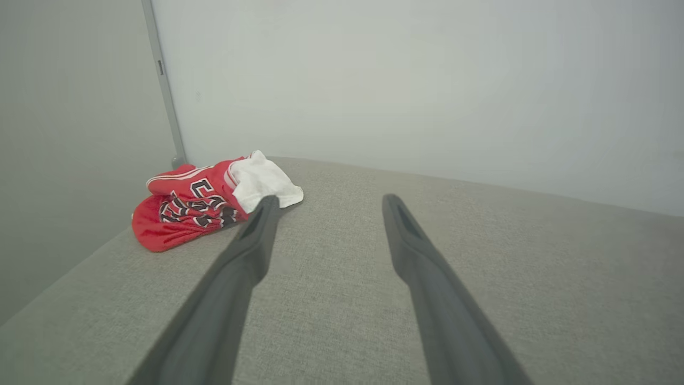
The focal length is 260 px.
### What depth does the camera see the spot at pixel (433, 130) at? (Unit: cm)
Roughly 61.4 cm.

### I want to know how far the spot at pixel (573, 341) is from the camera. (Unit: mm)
About 206 mm from the camera.

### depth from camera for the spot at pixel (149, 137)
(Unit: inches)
Depth: 28.6 in.

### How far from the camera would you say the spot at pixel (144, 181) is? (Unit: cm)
Close to 73.5 cm.

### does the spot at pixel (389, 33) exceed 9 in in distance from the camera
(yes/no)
Yes

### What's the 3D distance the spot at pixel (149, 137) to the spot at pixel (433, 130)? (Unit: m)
Approximately 0.765 m.

